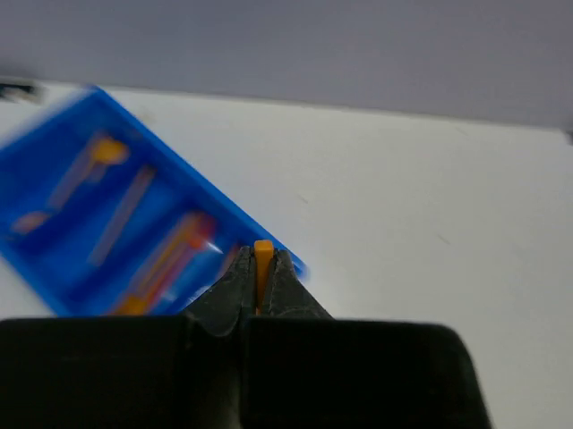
Question: Depth check: which is nearer the camera, point (493,135) or point (212,50)?
Answer: point (212,50)

Question: Depth to point (437,61), please.
Answer: 20.7 inches

Question: How far away from the viewer does point (248,184) sit?
Answer: 18.8 inches

